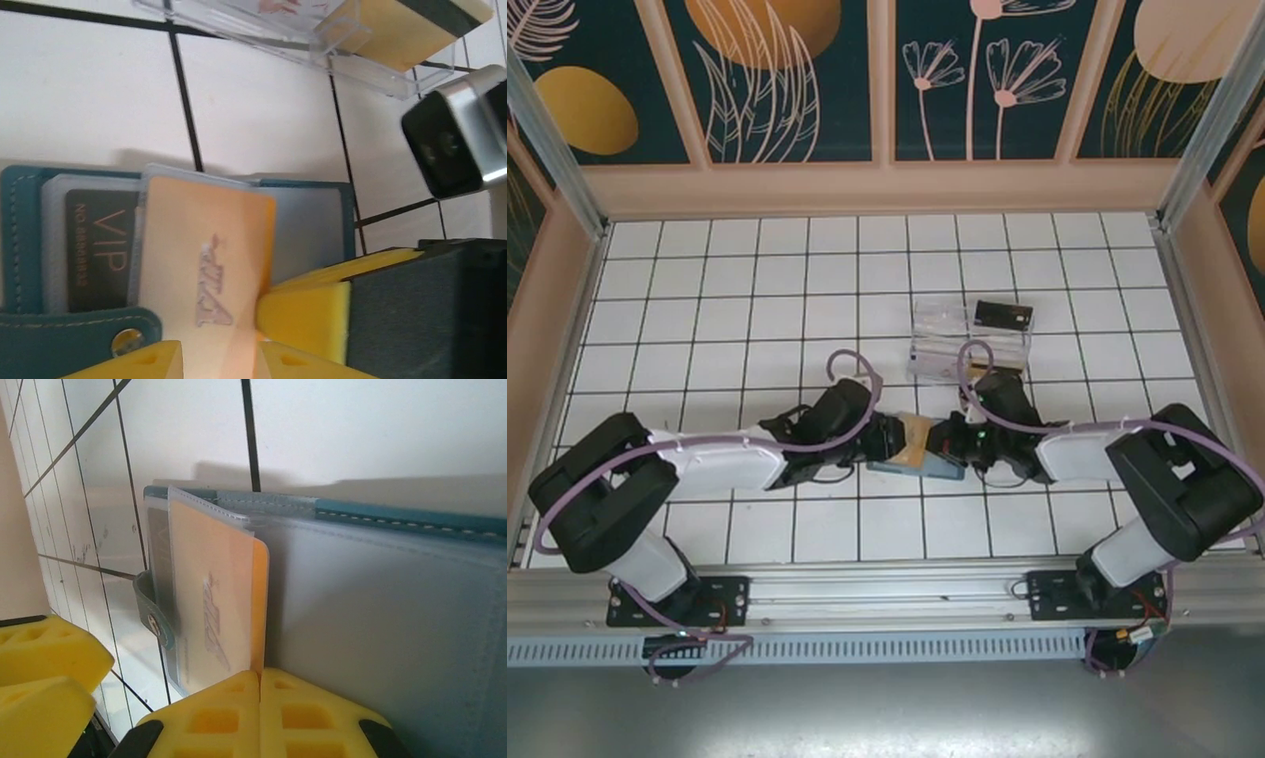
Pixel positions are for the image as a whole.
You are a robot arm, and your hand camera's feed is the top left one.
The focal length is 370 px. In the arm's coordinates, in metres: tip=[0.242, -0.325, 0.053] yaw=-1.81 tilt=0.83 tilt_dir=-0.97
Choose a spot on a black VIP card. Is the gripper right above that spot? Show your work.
Black VIP card: at (100, 250)
Spot straight below the gripper: (163, 340)
Gap right in the picture ≈ -0.020 m
Gap up in the picture ≈ 0.028 m
Picture right, in the arm's axes = (cos(yaw), sin(yaw)) = (cos(-1.81), sin(-1.81)) = (-0.237, -0.972)
Picture up, in the arm's axes = (-sin(yaw), cos(yaw)) = (0.972, -0.237)
Move = gap right × picture right + gap up × picture up = -0.020 × (-0.237, -0.972) + 0.028 × (0.972, -0.237) = (0.032, 0.013) m
New position = tip + move = (0.242, -0.325) + (0.032, 0.013) = (0.274, -0.312) m
Length of the move = √(0.032² + 0.013²) = 0.035 m
Lined up (within 0.02 m)? 0.035 ≥ 0.02, so no
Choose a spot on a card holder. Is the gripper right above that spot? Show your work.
Card holder: at (21, 241)
Spot straight below the gripper: (163, 340)
Gap right in the picture ≈ -0.041 m
Gap up in the picture ≈ 0.030 m
Picture right, in the arm's axes = (cos(yaw), sin(yaw)) = (cos(-1.81), sin(-1.81)) = (-0.237, -0.972)
Picture up, in the arm's axes = (-sin(yaw), cos(yaw)) = (0.972, -0.237)
Move = gap right × picture right + gap up × picture up = -0.041 × (-0.237, -0.972) + 0.030 × (0.972, -0.237) = (0.039, 0.033) m
New position = tip + move = (0.242, -0.325) + (0.039, 0.033) = (0.281, -0.292) m
Length of the move = √(0.039² + 0.033²) = 0.051 m
Lined up (within 0.02 m)? 0.051 ≥ 0.02, so no
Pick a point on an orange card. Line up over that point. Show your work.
Orange card: at (207, 269)
Spot straight below the gripper: (163, 340)
Gap right in the picture ≈ 0.018 m
Gap up in the picture ≈ 0.022 m
Picture right, in the arm's axes = (cos(yaw), sin(yaw)) = (cos(-1.81), sin(-1.81)) = (-0.237, -0.972)
Picture up, in the arm's axes = (-sin(yaw), cos(yaw)) = (0.972, -0.237)
Move = gap right × picture right + gap up × picture up = 0.018 × (-0.237, -0.972) + 0.022 × (0.972, -0.237) = (0.017, -0.023) m
New position = tip + move = (0.242, -0.325) + (0.017, -0.023) = (0.259, -0.348) m
Length of the move = √(0.017² + (-0.023)²) = 0.029 m
Already lined up (within 0.02 m)? 0.029 ≥ 0.02, so no
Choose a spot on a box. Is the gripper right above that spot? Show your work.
Box: at (291, 27)
Spot straight below the gripper: (163, 340)
Gap right in the picture ≈ 0.075 m
Gap up in the picture ≈ 0.144 m
Picture right, in the arm's axes = (cos(yaw), sin(yaw)) = (cos(-1.81), sin(-1.81)) = (-0.237, -0.972)
Picture up, in the arm's axes = (-sin(yaw), cos(yaw)) = (0.972, -0.237)
Move = gap right × picture right + gap up × picture up = 0.075 × (-0.237, -0.972) + 0.144 × (0.972, -0.237) = (0.122, -0.107) m
New position = tip + move = (0.242, -0.325) + (0.122, -0.107) = (0.364, -0.432) m
Length of the move = √(0.122² + (-0.107)²) = 0.162 m
Lined up (within 0.02 m)? 0.162 ≥ 0.02, so no
